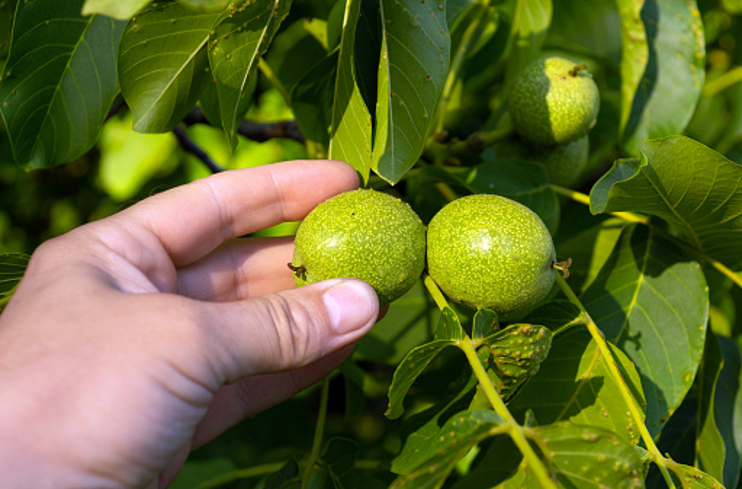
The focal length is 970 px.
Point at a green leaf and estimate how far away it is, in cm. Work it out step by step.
Pixel: (652, 315)
Edges: (635, 225), (665, 421)
Span in the image = sqrt((665 - 635)**2 + (421 - 225)**2) = 198 px
Actual span ~ 7.1 cm
Depth = focal length * actual span / span in the image = 970 * 7.1 / 198 = 34.8 cm
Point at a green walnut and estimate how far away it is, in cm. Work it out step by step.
Pixel: (362, 243)
Edges: (295, 240), (424, 247)
Span in the image = sqrt((424 - 295)**2 + (247 - 240)**2) = 129 px
Actual span ~ 4.1 cm
Depth = focal length * actual span / span in the image = 970 * 4.1 / 129 = 30.8 cm
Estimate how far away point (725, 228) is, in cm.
33.8
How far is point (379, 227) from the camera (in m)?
0.305
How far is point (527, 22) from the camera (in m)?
0.402
